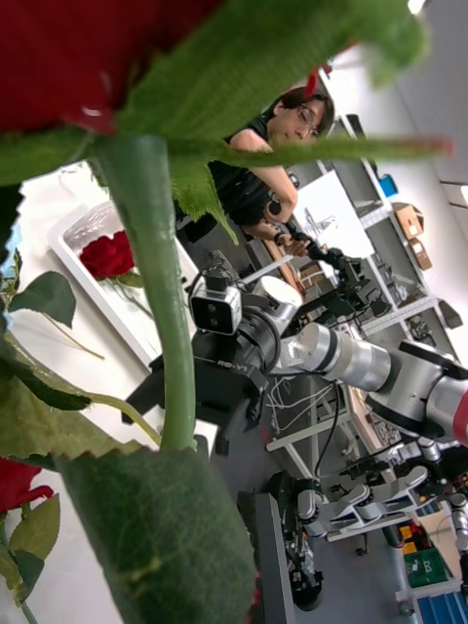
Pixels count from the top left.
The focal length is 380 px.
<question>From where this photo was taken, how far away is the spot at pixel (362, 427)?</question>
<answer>About 2.628 m.</answer>
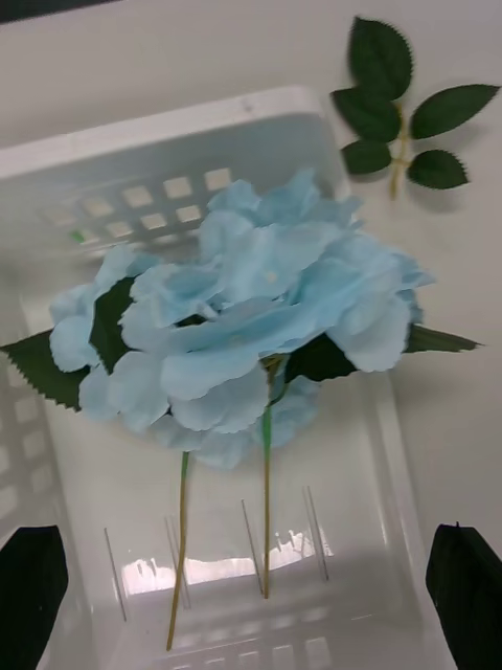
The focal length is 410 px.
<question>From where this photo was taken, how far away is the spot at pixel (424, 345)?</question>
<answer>About 0.238 m.</answer>
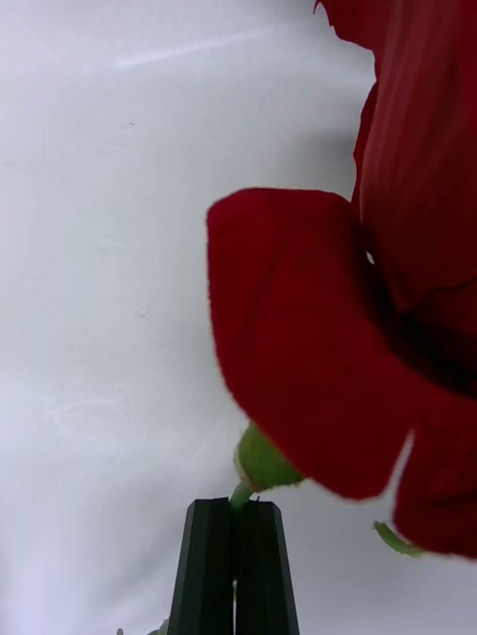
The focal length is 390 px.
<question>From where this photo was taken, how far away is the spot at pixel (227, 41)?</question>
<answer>About 0.097 m.</answer>
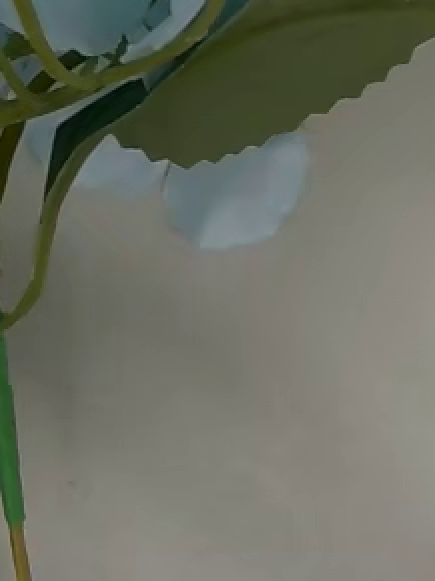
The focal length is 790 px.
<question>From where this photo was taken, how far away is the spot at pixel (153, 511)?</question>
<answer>About 0.190 m.</answer>
